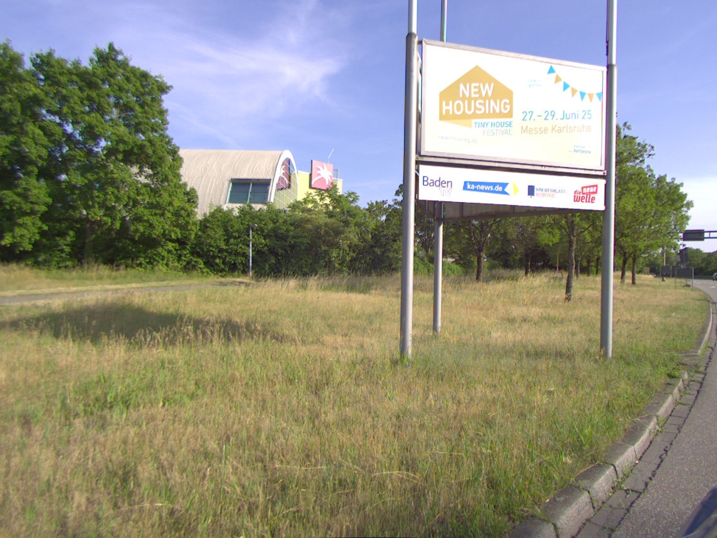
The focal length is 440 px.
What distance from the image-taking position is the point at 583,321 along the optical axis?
39.1 ft

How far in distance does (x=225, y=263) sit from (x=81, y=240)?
8.22m

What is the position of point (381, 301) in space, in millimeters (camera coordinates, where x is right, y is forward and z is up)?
(848, 16211, -1132)

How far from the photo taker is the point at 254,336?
7.77 m

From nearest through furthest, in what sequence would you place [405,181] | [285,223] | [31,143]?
1. [405,181]
2. [31,143]
3. [285,223]

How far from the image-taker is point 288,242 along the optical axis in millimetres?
31126

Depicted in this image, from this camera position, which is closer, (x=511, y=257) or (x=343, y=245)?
(x=343, y=245)

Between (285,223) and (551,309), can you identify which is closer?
(551,309)

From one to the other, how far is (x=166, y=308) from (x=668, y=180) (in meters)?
38.1

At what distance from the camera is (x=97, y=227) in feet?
107

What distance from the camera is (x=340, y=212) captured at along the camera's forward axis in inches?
1667

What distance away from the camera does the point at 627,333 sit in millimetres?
7945

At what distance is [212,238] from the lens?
30.4 metres

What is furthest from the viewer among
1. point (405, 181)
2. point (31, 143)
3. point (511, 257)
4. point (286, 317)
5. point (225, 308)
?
point (511, 257)

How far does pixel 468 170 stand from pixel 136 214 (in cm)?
2292

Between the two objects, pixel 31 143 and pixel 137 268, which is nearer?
pixel 31 143

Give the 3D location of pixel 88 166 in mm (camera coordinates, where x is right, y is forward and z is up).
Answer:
(-14905, 25011, 5470)

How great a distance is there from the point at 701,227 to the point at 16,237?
7308cm

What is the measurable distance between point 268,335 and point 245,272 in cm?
2289

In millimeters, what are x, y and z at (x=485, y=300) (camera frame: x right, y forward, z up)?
(5367, 18529, -1283)

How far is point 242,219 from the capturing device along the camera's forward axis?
101 ft

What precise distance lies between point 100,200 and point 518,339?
23.1 m

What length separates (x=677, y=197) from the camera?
33518mm
